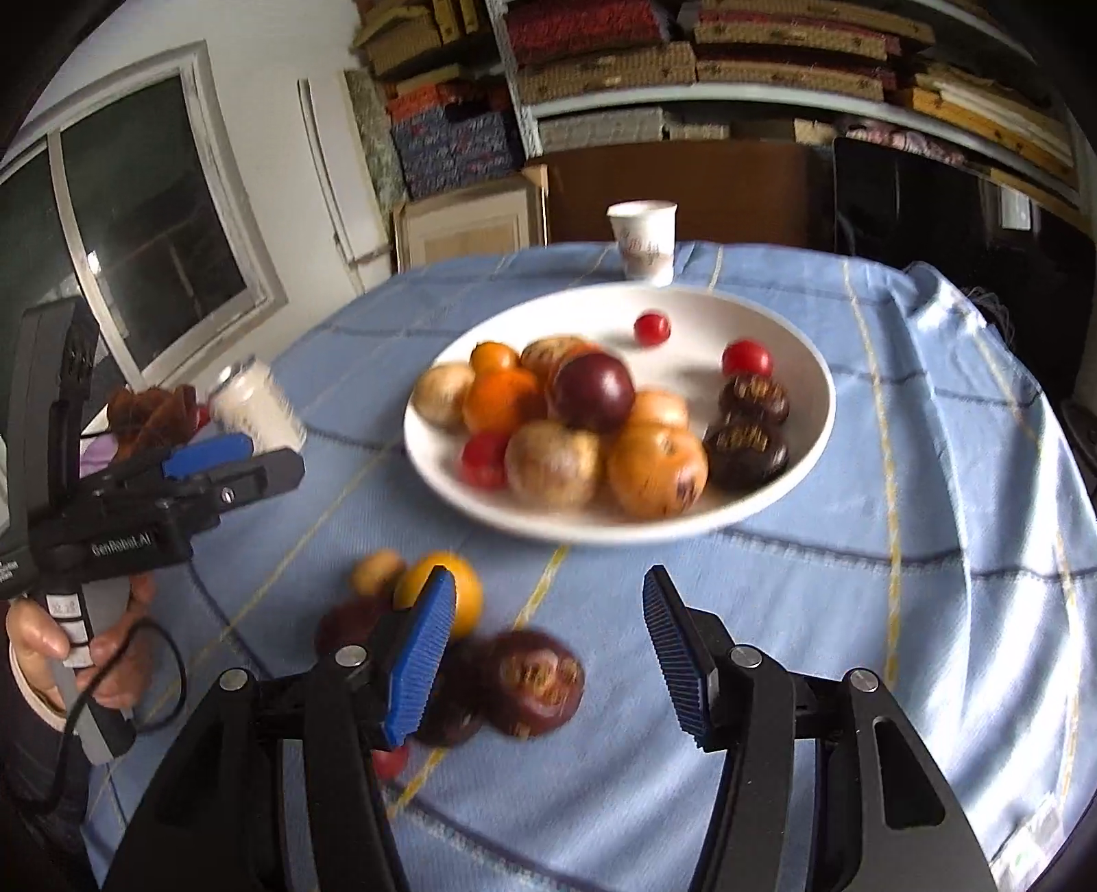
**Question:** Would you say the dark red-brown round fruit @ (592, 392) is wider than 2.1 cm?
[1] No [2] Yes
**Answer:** 2

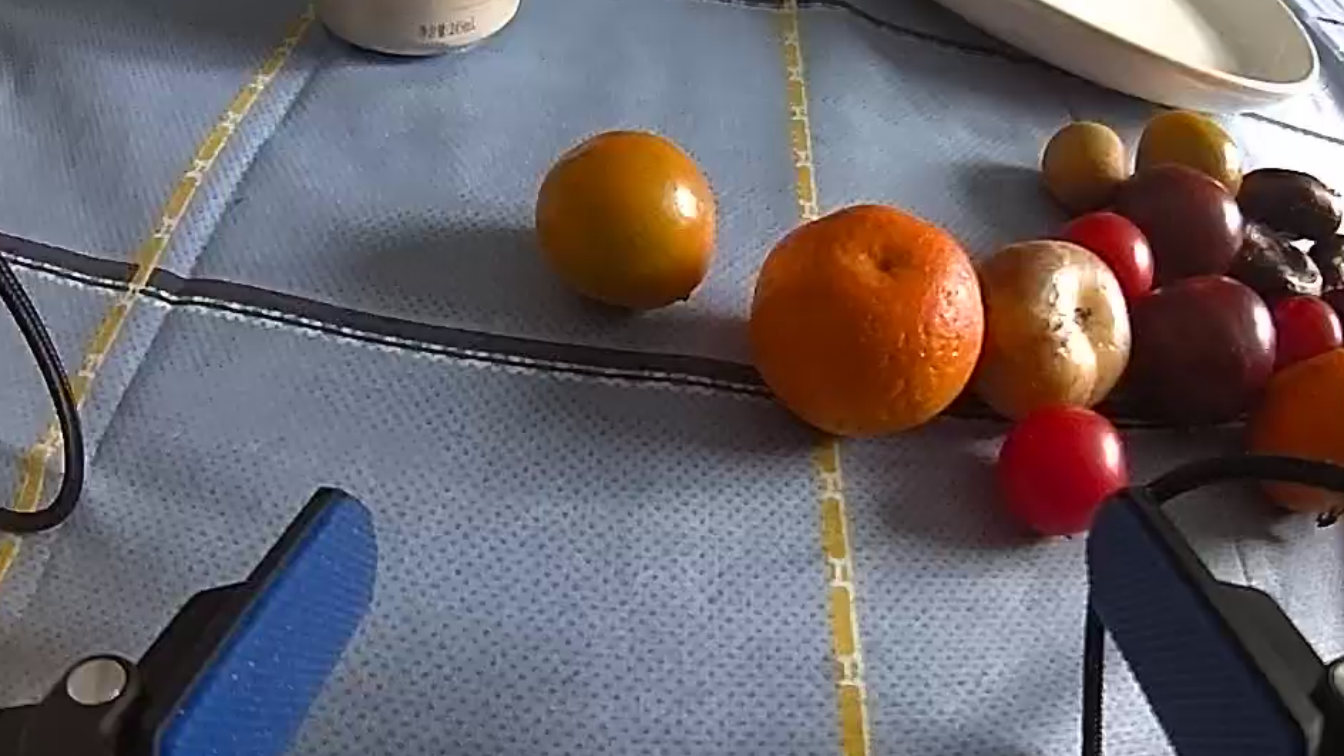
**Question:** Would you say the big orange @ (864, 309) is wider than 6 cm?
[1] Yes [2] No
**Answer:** 2

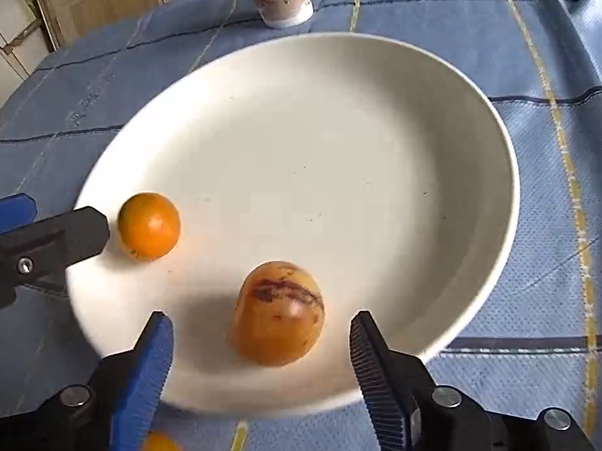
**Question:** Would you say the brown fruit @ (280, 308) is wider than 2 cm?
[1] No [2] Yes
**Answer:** 2

